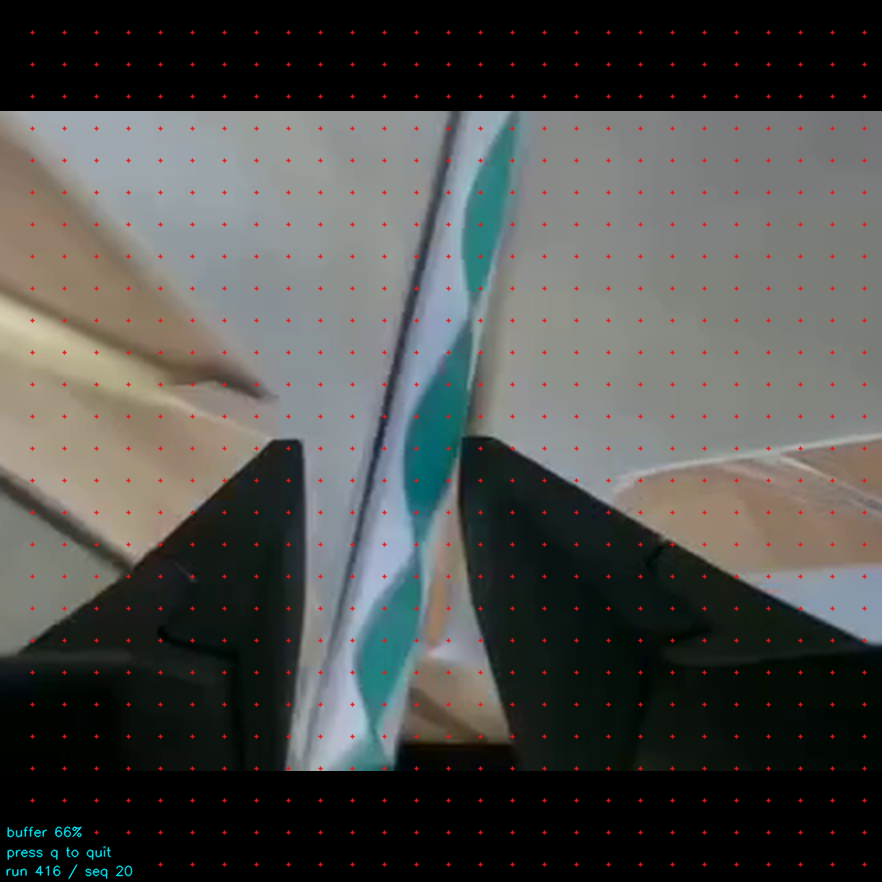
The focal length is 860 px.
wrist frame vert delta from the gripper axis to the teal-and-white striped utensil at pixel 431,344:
Up 0.7 inches.
